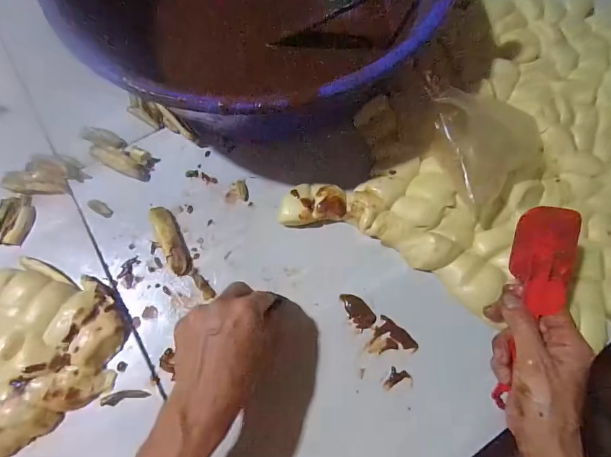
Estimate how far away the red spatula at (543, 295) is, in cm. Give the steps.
Edge pixels: (535, 207), (502, 409)
True size: about 19.0 cm
Size in the image = sqrt((535 - 502)^2 + (409 - 207)^2) = 205 px
Focal length: about 350 px
Distance = focal length * true size / size in the image = 350 * 19.0 / 205 = 32.4 cm
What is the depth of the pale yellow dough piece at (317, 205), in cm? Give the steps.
Edge pixels: (279, 207), (347, 207)
True size: about 8.0 cm
Size in the image = 347 - 279 = 68 px
Distance = focal length * true size / size in the image = 350 * 8.0 / 68 = 41.2 cm
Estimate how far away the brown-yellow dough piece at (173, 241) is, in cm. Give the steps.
Edge pixels: (156, 206), (185, 275)
True size: about 8.5 cm
Size in the image = sqrt((185 - 156)^2 + (275 - 206)^2) = 75 px
Distance = focal length * true size / size in the image = 350 * 8.5 / 75 = 39.7 cm
